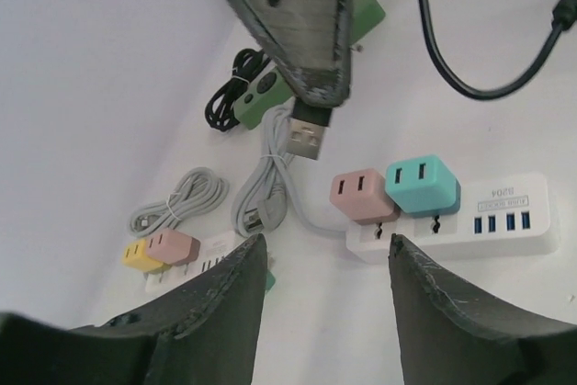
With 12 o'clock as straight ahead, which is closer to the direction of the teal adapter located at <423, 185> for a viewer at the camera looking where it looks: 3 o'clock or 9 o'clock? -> 3 o'clock
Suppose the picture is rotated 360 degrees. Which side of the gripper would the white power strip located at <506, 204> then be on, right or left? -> right
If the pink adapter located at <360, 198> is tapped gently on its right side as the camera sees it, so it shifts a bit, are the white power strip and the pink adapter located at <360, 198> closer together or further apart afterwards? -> further apart
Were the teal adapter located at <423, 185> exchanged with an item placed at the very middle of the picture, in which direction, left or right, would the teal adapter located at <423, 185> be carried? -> left
